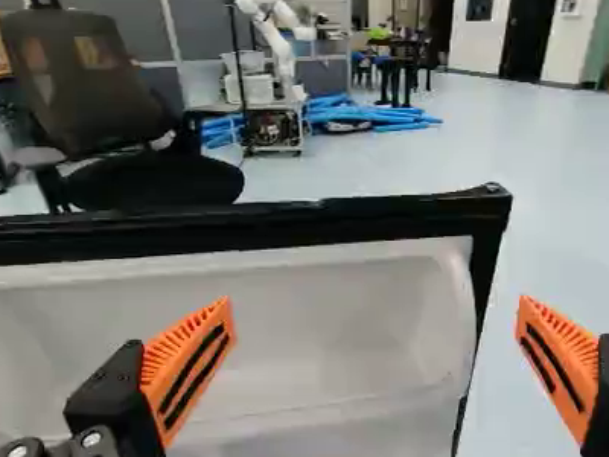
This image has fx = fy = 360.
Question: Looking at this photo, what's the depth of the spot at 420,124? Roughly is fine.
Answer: The camera is 356cm from the spot at 420,124.

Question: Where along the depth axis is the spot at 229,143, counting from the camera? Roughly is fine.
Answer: Estimated at 334cm.

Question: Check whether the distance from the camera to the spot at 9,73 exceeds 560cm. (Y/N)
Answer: N

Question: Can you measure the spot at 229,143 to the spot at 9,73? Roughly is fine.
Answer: They're about 140cm apart.

